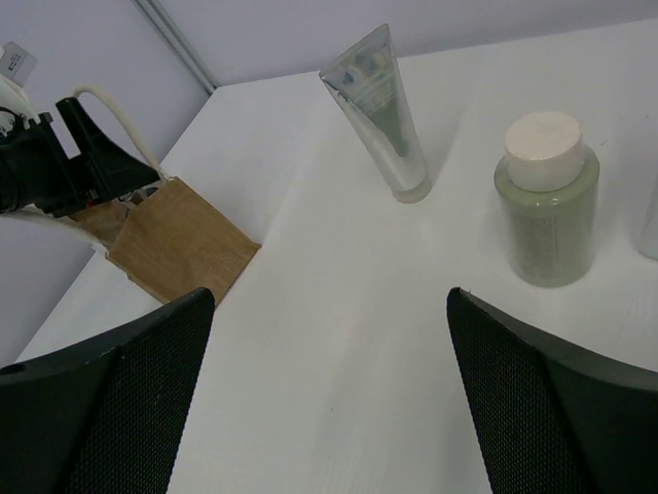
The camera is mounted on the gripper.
Q: From the camera's point of view, which is nearer: point [286, 435] or point [157, 372]?
A: I'd say point [157, 372].
Q: Is point [26, 46] farther from the camera than point [224, 434], or is it the other way around?
A: It's point [26, 46].
Q: between point [281, 58] and point [15, 282] which is further from camera
A: I think point [281, 58].
Q: So how far away from us is point [337, 96] in this picture? Round it.
A: Around 37 centimetres.
Q: Can you measure point [224, 434] to point [15, 282]? Round it.
A: About 52 centimetres apart.
